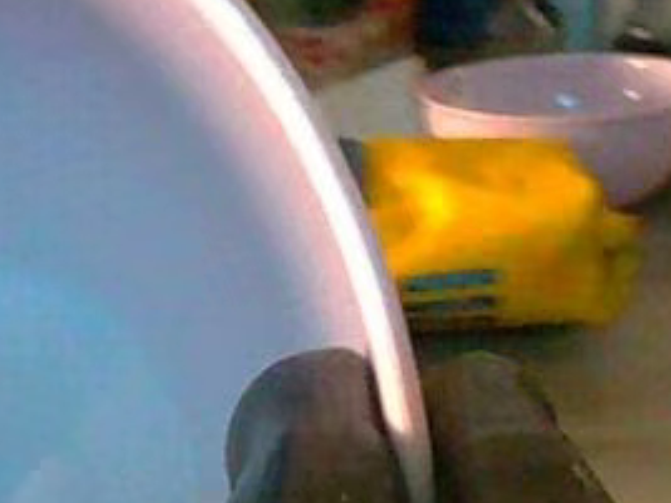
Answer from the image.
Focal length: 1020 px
**For pixel (270, 250) and pixel (368, 461), whose distance to the camera is larger?
Options: pixel (368, 461) | pixel (270, 250)**
pixel (270, 250)

**Estimate the true distance between pixel (277, 433) and pixel (159, 134).
Options: 4 cm | 2 cm**
4 cm

**what depth is pixel (456, 277) at
Options: 37 cm | 138 cm | 19 cm | 71 cm**
37 cm

**Pixel (277, 433) nearer to the lens than pixel (619, 436)?
Options: No | Yes**
Yes

**What's the depth to pixel (159, 134)?
Options: 11 cm | 7 cm | 17 cm**
11 cm

**How far back from the lens is pixel (315, 479)?
Options: 4 cm | 12 cm | 7 cm | 20 cm**
7 cm

**Checking: how far is pixel (368, 461) from pixel (619, 436)?
Options: 42 cm | 28 cm**
28 cm

